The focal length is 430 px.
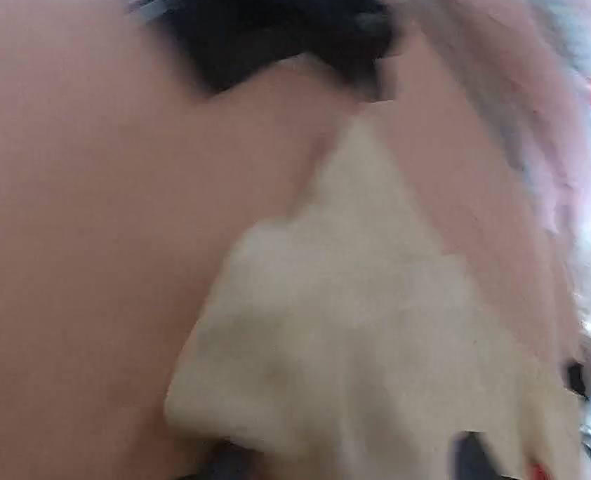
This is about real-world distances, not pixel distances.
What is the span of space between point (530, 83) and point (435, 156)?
42.7 centimetres

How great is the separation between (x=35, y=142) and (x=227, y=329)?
9.4 cm

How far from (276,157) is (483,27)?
62.0 centimetres

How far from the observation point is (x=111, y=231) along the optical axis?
0.13m

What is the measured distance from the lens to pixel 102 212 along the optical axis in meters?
0.13

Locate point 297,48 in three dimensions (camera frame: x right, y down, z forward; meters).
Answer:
(-0.001, -0.113, 0.237)

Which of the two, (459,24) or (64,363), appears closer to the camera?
(64,363)

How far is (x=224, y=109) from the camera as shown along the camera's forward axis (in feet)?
0.64

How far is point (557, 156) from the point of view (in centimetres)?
69.9

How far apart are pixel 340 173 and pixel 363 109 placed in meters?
0.10

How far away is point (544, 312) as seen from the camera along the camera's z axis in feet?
1.64

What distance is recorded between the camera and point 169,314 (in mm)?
136

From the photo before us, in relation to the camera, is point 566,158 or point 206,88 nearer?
point 206,88

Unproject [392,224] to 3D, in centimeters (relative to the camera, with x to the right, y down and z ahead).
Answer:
(5.5, -1.0, 24.7)

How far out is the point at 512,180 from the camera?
634 millimetres

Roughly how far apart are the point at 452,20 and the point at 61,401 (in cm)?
77.8

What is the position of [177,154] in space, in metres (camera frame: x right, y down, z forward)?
(-0.047, -0.035, 0.165)

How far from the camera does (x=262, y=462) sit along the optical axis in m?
0.13

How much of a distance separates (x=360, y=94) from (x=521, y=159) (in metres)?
0.58

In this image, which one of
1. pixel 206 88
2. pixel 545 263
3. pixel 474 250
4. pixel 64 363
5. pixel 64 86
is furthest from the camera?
pixel 545 263

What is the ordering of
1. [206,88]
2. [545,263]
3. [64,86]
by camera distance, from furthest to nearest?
[545,263] → [206,88] → [64,86]

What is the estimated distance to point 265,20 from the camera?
20.2cm

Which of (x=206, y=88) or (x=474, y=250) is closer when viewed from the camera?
(x=206, y=88)
